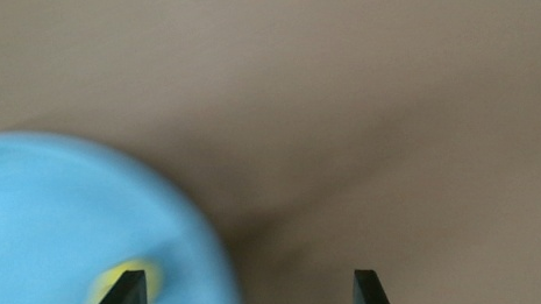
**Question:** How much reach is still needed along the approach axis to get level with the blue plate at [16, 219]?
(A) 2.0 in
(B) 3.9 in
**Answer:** (A) 2.0 in

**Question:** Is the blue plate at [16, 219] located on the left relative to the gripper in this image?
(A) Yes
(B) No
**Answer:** (A) Yes

